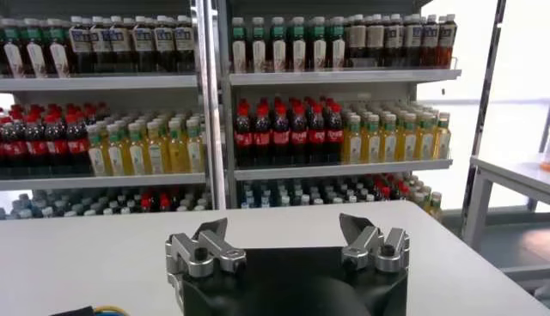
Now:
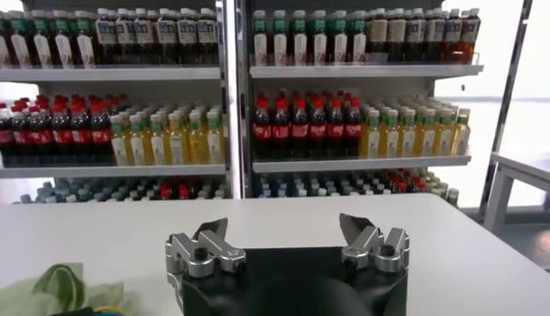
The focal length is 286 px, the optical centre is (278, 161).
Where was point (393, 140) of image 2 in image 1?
[374, 145]
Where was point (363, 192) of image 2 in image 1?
[347, 198]
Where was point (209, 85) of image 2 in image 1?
[187, 93]
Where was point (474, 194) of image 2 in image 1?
[457, 197]
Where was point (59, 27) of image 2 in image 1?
[31, 36]
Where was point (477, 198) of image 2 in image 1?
[459, 201]
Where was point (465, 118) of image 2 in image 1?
[445, 122]
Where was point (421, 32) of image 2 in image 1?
[399, 37]
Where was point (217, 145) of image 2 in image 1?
[198, 153]
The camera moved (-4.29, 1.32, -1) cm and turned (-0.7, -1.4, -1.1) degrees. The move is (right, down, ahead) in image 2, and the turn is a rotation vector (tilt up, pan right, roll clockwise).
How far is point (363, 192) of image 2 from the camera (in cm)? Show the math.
In image 1: (347, 198)
Lens distortion: small
With the camera's turn undone = (347, 198) rotated by (0.7, 1.4, 1.1) degrees = (354, 196)
Disparity in x = 354 - 363 = -9 px, too small to triangulate
Depth by eye ≈ 120.6 cm
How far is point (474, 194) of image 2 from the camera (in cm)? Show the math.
In image 1: (457, 197)
Lens distortion: small
With the camera's turn undone = (457, 197) rotated by (0.7, 1.4, 1.1) degrees = (466, 198)
Disparity in x = 466 - 474 = -8 px, too small to triangulate
Depth by eye ≈ 179.7 cm
